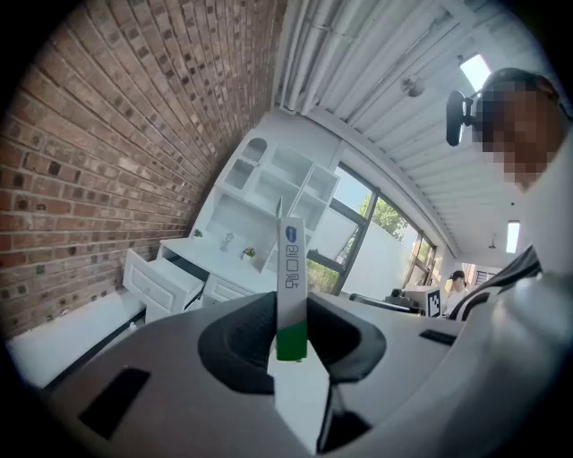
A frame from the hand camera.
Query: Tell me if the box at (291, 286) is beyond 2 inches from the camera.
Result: yes
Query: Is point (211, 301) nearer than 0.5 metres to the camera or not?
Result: no
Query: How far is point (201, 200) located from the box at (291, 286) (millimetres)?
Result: Around 1442 millimetres.
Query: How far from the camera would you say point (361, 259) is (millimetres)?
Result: I'd estimate 2037 millimetres.
